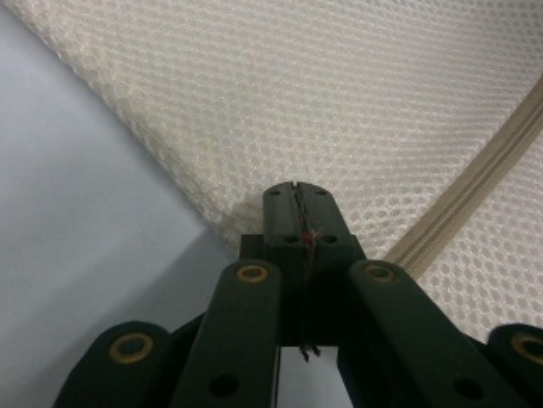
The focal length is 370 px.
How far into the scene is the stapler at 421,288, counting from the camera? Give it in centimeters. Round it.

no stapler in this image

